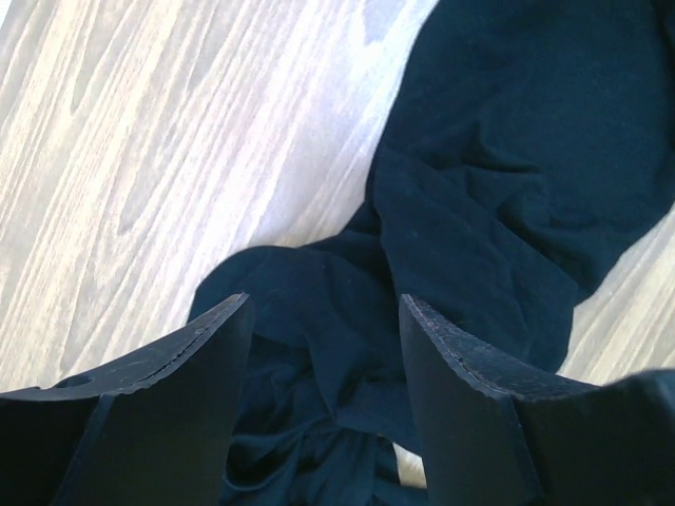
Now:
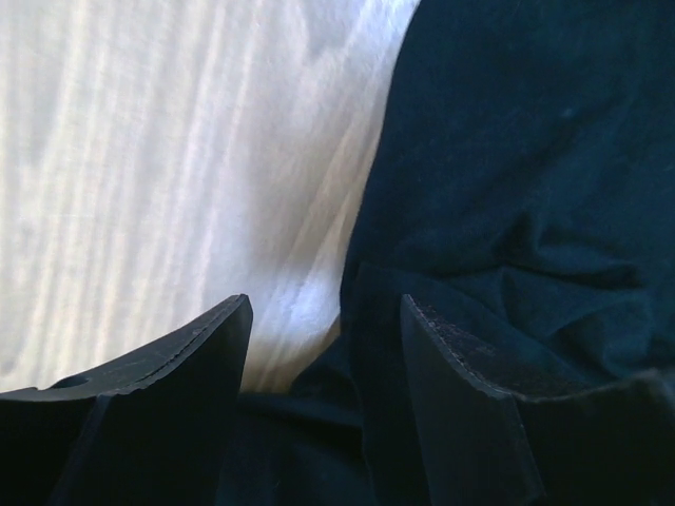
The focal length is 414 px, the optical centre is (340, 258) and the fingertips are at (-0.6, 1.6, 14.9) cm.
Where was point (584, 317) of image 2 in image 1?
[511, 195]
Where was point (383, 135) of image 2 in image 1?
[402, 84]
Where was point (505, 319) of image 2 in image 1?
[467, 195]
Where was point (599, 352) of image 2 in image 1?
[522, 217]
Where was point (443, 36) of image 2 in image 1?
[437, 34]
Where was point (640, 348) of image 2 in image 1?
[545, 217]
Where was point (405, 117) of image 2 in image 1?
[416, 72]
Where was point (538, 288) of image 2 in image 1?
[485, 176]
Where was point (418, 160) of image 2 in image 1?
[420, 97]
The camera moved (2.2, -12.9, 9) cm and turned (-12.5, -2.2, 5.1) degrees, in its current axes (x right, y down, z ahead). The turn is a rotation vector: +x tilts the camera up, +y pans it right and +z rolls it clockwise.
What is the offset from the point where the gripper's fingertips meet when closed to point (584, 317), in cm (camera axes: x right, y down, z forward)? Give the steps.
Match in image 1: (511, 195)
Lens distortion: small
Corrected for the turn = (511, 195) rotated by (12.5, 2.2, -5.1) degrees = (531, 78)
Shift in y = 78 - 317 = -239 px
Pixels from centre = 78 - 258 = -180 px
Depth = (focal length * move down - pixels from centre * move ahead) / shift = (414 * (-12.9) - (-180) * 9) / (-239) = (-5340.6 - (-1620)) / (-239) = -3720.6 / (-239) = 15.6 cm
Right of the camera = (x - centre x) * depth / focal length = (584 - 340) * 15.6 / 414 = 9.2 cm
Down from the camera = (y - centre y) * depth / focal length = (317 - 258) * 15.6 / 414 = 2.2 cm
Offset = (right, down, depth) - fingertips = (9.2, 2.2, 15.6) - (-0.6, 1.6, 14.9) = (9.8, 0.6, 0.7) cm
If I closed now, would that point be between the fingertips? no
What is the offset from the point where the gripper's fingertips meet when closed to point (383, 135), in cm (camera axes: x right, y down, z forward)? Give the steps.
Match in image 1: (402, 84)
Lens distortion: small
Corrected for the turn = (402, 84) rotated by (12.5, 2.2, -5.1) degrees = (405, -43)
Shift in y = -43 - 135 = -178 px
Pixels from centre = -43 - 258 = -301 px
Depth = (focal length * move down - pixels from centre * move ahead) / shift = (414 * (-12.9) - (-301) * 9) / (-178) = (-5340.6 - (-2709)) / (-178) = -2631.6 / (-178) = 14.8 cm
Right of the camera = (x - centre x) * depth / focal length = (383 - 340) * 14.8 / 414 = 1.5 cm
Down from the camera = (y - centre y) * depth / focal length = (135 - 258) * 14.8 / 414 = -4.4 cm
Offset = (right, down, depth) - fingertips = (1.5, -4.4, 14.8) - (-0.6, 1.6, 14.9) = (2.1, -6.0, -0.1) cm
If I closed now, would that point be between the fingertips? no
